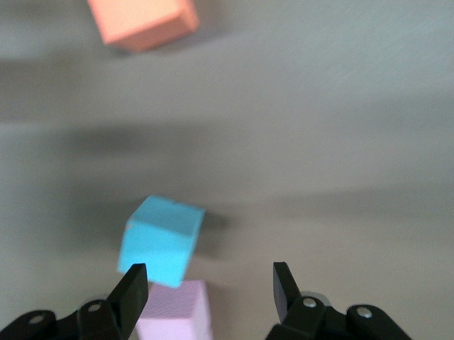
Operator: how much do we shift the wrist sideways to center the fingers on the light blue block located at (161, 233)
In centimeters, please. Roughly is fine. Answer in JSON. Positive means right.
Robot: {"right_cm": -5}
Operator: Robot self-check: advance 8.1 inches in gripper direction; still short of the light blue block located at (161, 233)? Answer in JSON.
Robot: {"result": false}
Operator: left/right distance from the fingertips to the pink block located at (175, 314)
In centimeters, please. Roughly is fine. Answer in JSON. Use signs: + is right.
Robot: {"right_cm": -4}
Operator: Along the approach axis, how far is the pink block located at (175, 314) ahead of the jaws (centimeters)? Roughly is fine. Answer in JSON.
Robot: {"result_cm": 10}
